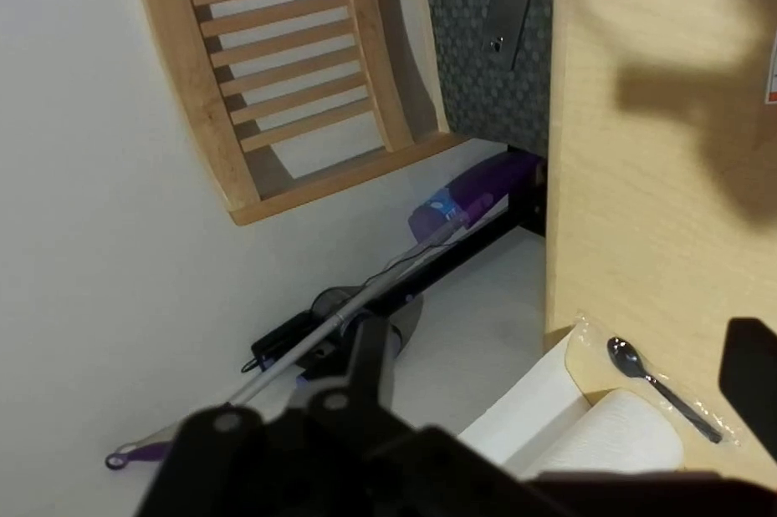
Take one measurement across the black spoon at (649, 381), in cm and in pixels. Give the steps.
True size ≈ 13.4 cm
Endpoints: (608, 341), (710, 441)
Size in the image = √((710 - 608)² + (441 - 341)²) = 143 px
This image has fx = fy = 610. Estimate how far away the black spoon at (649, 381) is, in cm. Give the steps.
Distance from the camera = focal length · true size / size in the image = 610 · 13.4 / 143 = 57.2 cm
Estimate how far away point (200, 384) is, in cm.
120.2
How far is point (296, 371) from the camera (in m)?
1.26
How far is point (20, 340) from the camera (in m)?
0.95
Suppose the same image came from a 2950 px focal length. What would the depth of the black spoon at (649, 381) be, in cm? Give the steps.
Distance from the camera = focal length · true size / size in the image = 2950 · 13.4 / 143 = 276.4 cm
